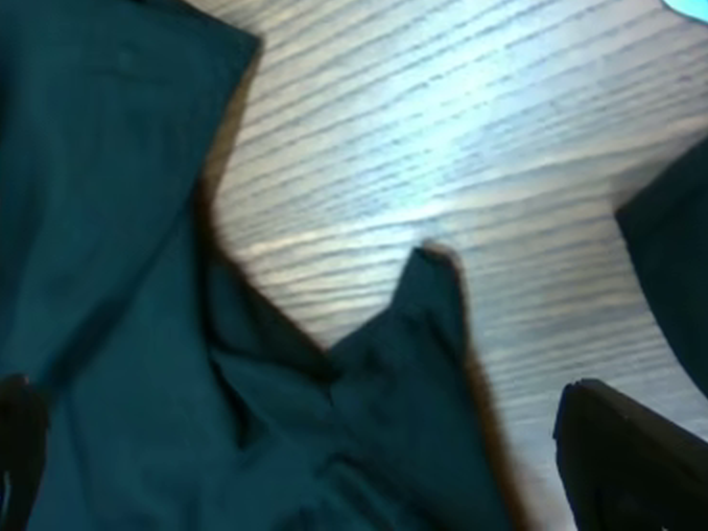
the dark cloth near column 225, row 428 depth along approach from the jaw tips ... 17.4 centimeters
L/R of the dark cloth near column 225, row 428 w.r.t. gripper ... left
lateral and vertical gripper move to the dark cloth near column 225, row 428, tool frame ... left by 4.0 centimeters, then down by 18.4 centimeters
